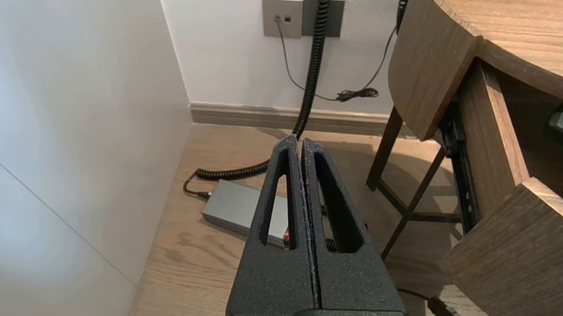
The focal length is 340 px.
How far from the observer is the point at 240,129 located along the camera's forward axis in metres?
1.022

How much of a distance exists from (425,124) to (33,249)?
1.752 feet

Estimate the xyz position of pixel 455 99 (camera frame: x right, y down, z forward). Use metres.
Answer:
(0.193, -0.066, 0.379)

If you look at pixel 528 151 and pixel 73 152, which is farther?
pixel 73 152

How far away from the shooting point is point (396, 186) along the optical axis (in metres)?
0.902

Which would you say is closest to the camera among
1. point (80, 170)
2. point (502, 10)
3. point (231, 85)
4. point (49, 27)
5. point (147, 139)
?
point (502, 10)

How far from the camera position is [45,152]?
17.56 inches

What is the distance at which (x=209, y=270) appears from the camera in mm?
772

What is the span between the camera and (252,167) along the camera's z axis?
0.938 meters

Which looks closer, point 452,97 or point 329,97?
point 452,97

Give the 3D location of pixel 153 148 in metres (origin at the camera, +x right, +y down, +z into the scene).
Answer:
(-0.297, -0.022, 0.777)

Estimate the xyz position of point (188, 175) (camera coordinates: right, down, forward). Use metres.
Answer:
(-0.255, 0.047, 0.924)

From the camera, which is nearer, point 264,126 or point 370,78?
point 370,78

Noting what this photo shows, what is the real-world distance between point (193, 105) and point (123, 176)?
0.385 m

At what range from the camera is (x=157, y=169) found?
0.807 meters

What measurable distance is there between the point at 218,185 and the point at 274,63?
0.337 m

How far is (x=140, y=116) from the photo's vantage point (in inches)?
27.59

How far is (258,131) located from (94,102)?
52.9 centimetres

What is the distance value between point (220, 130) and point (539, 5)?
0.805 meters

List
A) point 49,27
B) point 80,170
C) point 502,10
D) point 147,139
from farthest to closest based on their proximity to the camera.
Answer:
point 147,139, point 80,170, point 49,27, point 502,10

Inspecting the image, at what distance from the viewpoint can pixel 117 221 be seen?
644mm

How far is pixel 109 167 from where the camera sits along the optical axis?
0.600m

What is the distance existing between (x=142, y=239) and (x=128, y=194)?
139 mm
